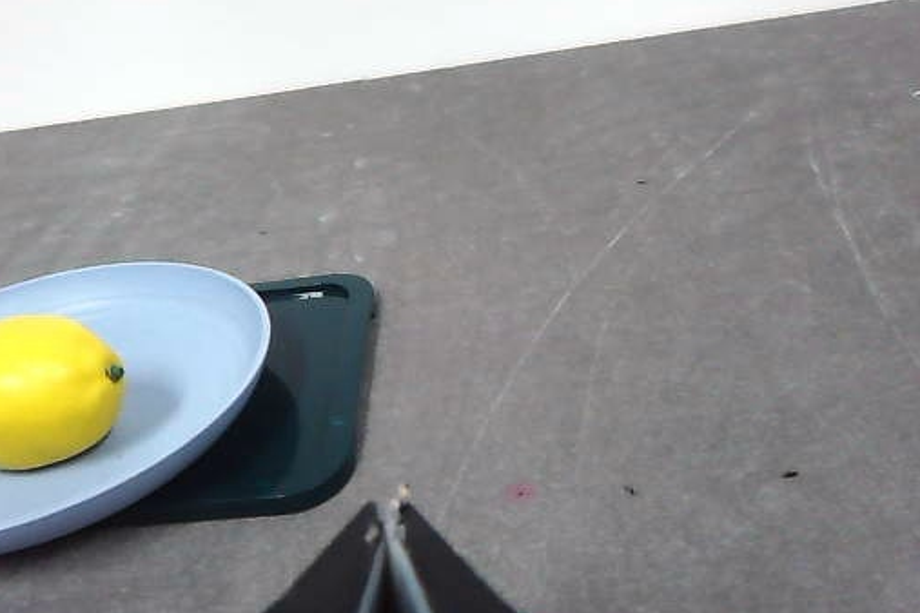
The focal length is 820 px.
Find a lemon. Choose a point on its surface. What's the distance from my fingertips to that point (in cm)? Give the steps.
Where the fingertips would meet: pixel (393, 562), depth ≈ 12.3 cm
Lemon: pixel (22, 394), depth ≈ 29.9 cm
Ahead = object depth - fingertip depth = 29.9 - 12.3 = 17.6 cm
Right of the fingertips ≈ -13.4 cm
Down from the fingertips ≈ -1.9 cm
Straight-line distance = √(ahead² + right² + down²) = √(17.6² + (-13.4)² + (-1.9)²) = 22.2 cm
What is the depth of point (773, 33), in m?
0.653
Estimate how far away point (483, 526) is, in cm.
27.8
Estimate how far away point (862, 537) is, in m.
0.249
